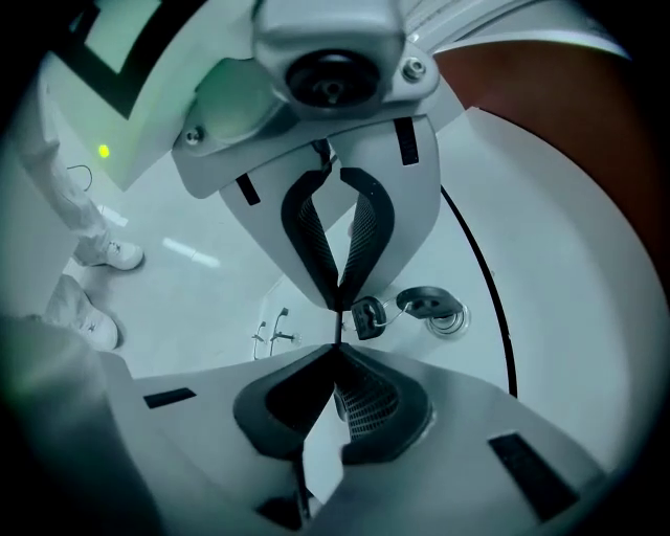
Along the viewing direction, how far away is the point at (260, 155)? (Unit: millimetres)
69
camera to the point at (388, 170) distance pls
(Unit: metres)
0.08
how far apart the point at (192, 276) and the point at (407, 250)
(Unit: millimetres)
851
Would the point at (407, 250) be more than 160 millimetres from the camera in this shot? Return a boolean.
False
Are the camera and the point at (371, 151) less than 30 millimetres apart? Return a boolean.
False
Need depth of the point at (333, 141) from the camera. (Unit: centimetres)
7
